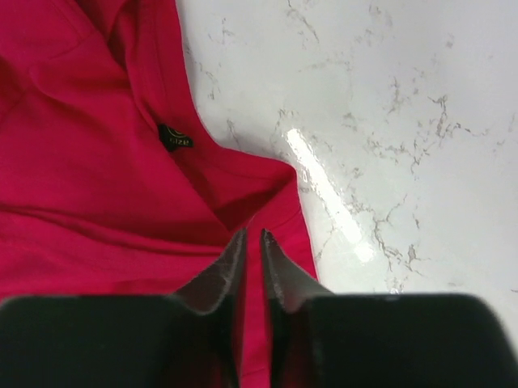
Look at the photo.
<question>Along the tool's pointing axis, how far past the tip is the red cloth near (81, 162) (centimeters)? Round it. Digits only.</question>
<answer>6</answer>
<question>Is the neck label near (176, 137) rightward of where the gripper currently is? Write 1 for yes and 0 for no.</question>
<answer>0</answer>
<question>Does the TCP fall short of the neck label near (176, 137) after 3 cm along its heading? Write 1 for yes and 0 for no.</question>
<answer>1</answer>
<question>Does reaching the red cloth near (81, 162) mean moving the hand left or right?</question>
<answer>left</answer>
